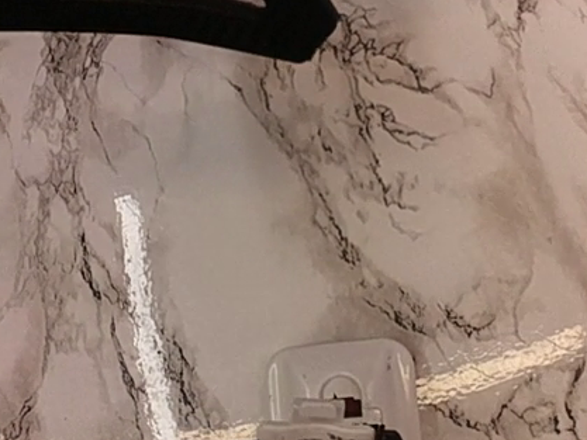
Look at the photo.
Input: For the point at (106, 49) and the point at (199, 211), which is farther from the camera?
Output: Depth comparison of the point at (106, 49) and the point at (199, 211): the farther is the point at (106, 49).
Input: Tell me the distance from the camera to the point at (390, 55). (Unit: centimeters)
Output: Looking through the camera, the point at (390, 55) is about 20.7 cm away.
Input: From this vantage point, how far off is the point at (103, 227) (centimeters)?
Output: The camera sees the point at (103, 227) at a depth of 19.3 cm.
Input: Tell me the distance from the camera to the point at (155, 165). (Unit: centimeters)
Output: The point at (155, 165) is at a depth of 20.0 cm.
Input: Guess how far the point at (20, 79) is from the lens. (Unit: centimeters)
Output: The camera sees the point at (20, 79) at a depth of 22.8 cm.
